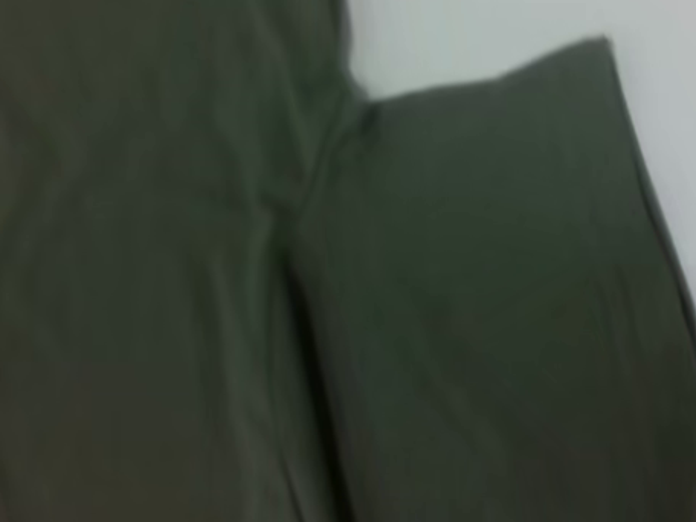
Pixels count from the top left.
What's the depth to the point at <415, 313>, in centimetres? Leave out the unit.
28.2
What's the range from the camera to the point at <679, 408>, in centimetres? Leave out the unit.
23.5
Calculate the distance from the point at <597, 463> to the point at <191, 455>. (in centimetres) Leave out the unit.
13.4
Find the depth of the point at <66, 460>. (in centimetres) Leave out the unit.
34.4
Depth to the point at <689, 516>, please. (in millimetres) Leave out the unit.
230
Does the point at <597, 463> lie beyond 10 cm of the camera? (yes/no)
yes
